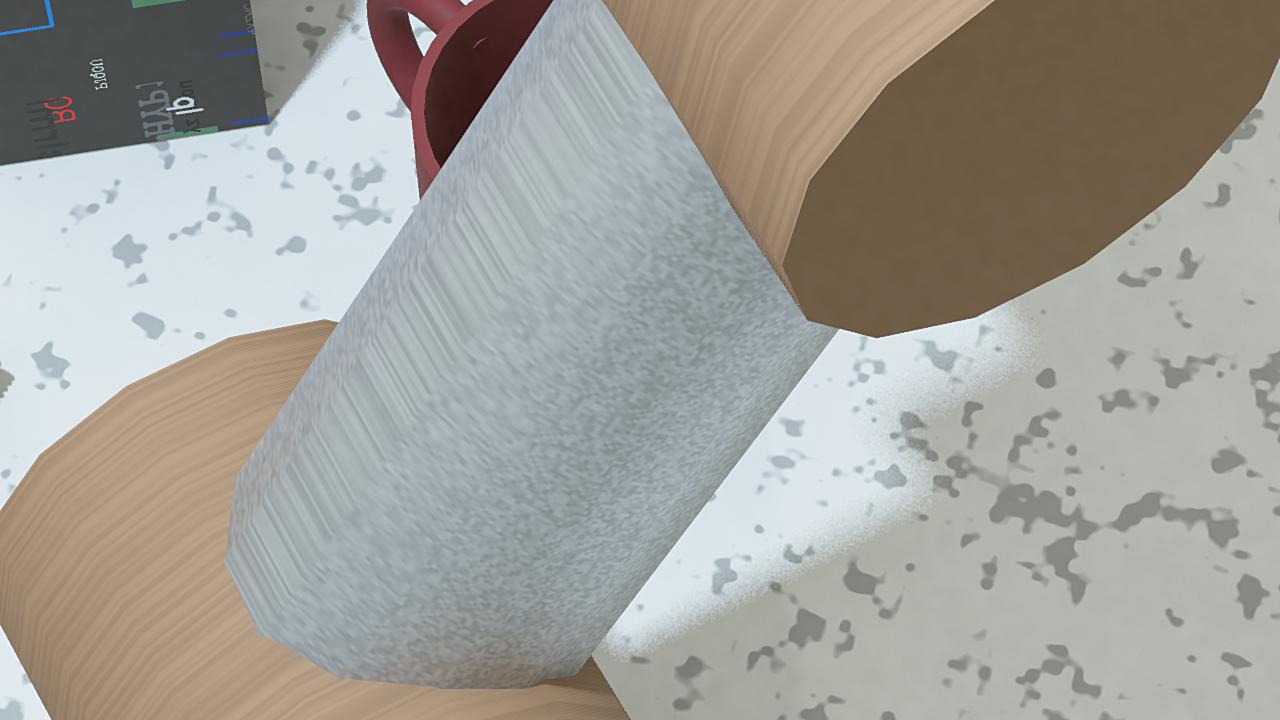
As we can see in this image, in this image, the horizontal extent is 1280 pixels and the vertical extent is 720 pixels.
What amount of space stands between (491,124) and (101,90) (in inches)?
12.79

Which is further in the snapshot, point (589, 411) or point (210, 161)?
point (210, 161)

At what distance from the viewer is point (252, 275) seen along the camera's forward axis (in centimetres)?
110.2

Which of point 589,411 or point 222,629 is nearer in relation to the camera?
point 589,411

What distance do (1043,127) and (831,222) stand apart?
1.56 inches

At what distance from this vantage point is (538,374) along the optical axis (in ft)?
2.586

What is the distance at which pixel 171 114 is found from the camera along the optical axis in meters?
1.113

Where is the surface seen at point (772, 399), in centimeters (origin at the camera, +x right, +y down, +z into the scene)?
(2.3, 0.7, 80.5)

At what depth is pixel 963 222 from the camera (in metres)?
0.750

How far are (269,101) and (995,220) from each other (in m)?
0.404

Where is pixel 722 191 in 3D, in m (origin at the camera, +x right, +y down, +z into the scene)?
(0.014, -0.028, 0.759)

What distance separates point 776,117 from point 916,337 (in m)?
0.377

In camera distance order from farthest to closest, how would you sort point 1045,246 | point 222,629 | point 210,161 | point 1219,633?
1. point 210,161
2. point 1219,633
3. point 222,629
4. point 1045,246

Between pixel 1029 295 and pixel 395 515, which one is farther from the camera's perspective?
pixel 1029 295

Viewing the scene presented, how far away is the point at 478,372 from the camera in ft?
2.606

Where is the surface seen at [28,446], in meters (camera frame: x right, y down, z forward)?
(-0.145, 0.020, 1.079)

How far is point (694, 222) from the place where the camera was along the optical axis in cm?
76.3

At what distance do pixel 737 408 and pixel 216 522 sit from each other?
11.3cm

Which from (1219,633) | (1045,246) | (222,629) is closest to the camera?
(1045,246)

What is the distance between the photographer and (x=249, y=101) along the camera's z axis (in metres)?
1.114

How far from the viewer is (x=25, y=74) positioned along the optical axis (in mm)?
1088

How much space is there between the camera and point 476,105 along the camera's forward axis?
1.069 meters

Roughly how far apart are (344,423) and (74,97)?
302 mm
